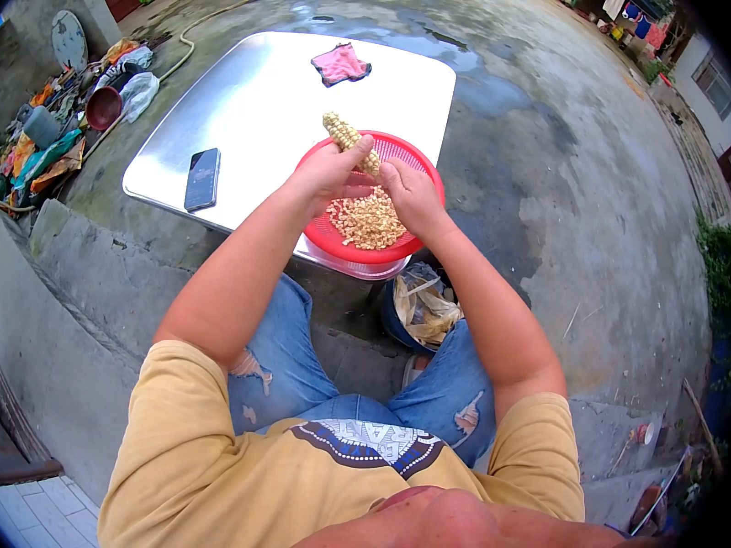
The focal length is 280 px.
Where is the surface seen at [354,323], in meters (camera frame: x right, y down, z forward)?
(-0.039, 0.177, 1.003)

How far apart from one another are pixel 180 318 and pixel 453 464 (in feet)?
1.085

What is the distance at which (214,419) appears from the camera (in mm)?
201

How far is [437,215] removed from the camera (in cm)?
34.7

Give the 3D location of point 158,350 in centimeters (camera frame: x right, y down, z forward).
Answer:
(-20.7, 8.0, 22.0)

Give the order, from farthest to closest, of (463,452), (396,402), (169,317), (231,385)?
(396,402), (463,452), (231,385), (169,317)

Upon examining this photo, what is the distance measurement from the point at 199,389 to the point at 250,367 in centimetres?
13.5

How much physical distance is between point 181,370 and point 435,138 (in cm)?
66.5

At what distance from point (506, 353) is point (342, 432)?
0.212 metres

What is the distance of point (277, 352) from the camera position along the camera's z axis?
1.203 feet

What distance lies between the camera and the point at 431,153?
1.931 ft

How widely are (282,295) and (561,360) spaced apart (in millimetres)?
1200

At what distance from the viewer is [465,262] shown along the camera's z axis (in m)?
0.338

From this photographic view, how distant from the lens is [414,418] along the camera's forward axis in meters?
0.416

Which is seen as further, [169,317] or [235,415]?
[235,415]

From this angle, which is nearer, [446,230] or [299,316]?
[446,230]

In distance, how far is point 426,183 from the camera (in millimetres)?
354

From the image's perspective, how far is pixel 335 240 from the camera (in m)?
0.505

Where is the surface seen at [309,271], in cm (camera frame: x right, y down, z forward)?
(-20.5, -0.8, 102.5)

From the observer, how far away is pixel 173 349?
22.7cm

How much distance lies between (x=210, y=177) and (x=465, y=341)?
0.593 meters

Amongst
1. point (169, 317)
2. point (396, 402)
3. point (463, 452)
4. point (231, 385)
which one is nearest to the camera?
point (169, 317)

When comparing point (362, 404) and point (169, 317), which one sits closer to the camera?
point (169, 317)
